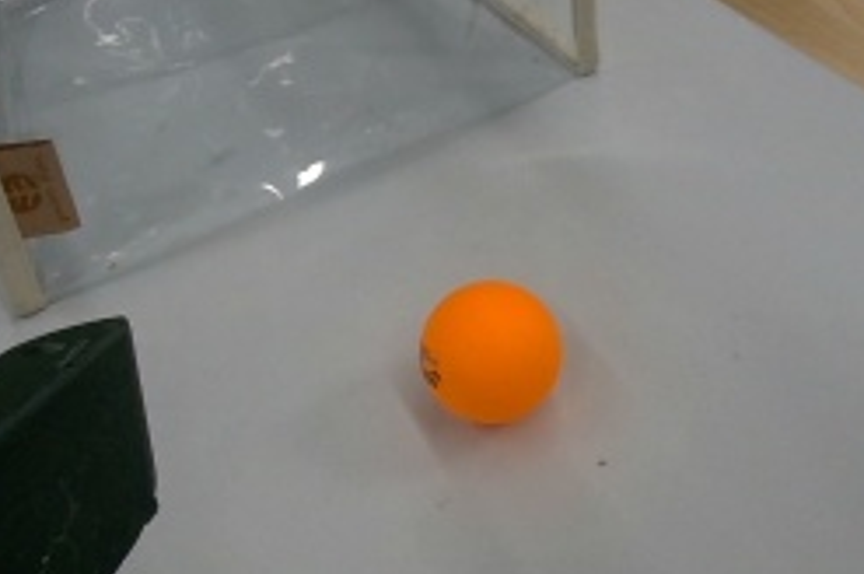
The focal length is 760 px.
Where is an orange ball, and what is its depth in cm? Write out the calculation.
Pixel: (491, 337)
Endpoints: (440, 402), (542, 301)
Size in the image = √((542 - 440)² + (402 - 301)²) = 144 px
True size ≈ 3.9 cm
Depth = focal length × true size / size in the image = 760 × 3.9 / 144 = 20.6 cm
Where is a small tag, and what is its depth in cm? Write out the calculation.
Pixel: (29, 166)
Endpoints: (20, 145), (49, 231)
Size in the image = √((49 - 20)² + (231 - 145)²) = 91 px
True size ≈ 2.8 cm
Depth = focal length × true size / size in the image = 760 × 2.8 / 91 = 23.4 cm
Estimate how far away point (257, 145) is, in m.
0.305
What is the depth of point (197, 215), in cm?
28.1
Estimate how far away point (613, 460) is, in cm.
21.8
